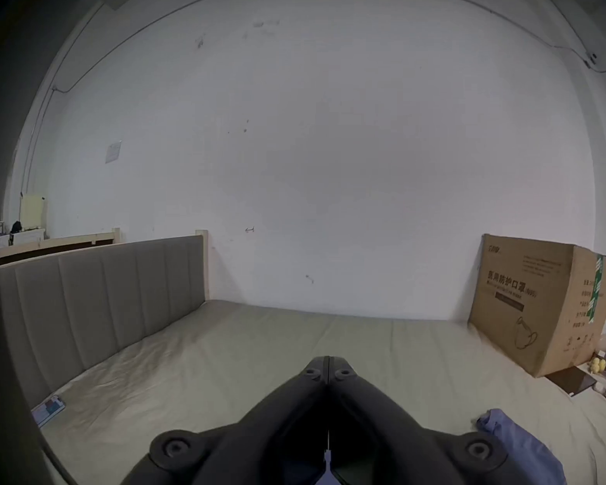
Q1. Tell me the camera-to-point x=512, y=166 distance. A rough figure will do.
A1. I'd estimate 84 cm.

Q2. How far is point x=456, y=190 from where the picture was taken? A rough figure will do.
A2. About 93 cm.

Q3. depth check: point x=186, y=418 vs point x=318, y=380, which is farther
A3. Point x=186, y=418 is further.

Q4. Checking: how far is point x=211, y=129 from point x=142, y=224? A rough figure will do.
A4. Just about 76 cm.

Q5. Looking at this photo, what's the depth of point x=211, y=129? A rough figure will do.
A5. I'd say 113 cm.

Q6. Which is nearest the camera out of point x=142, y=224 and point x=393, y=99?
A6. Point x=393, y=99, by the look of it.

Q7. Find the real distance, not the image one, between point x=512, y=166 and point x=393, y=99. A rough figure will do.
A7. Just about 81 cm.

